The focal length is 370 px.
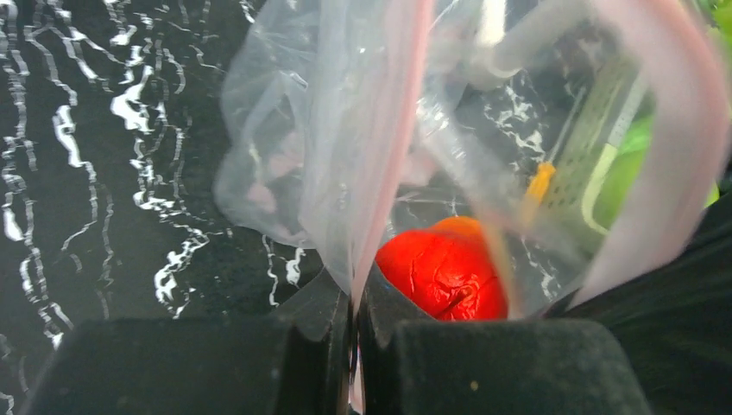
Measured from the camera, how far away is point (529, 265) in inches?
13.90

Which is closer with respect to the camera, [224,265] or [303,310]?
[303,310]

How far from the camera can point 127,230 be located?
12.08 inches

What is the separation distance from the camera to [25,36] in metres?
0.30

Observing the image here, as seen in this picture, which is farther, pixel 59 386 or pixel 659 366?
pixel 659 366

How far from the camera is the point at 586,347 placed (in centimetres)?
3.2

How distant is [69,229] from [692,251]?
0.38 metres

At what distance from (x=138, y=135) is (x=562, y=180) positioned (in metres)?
0.37

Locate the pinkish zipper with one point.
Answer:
[394,151]

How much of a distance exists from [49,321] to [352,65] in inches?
12.74

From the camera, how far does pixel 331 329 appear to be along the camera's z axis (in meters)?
0.07

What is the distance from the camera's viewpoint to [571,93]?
1.203 feet

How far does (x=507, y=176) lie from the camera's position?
1.162ft

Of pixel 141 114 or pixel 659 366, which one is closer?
pixel 659 366

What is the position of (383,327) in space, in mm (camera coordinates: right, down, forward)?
(5, 23, 73)

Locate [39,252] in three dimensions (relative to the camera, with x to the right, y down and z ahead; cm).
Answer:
(-25.8, 3.3, 29.6)

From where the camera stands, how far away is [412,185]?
339 mm
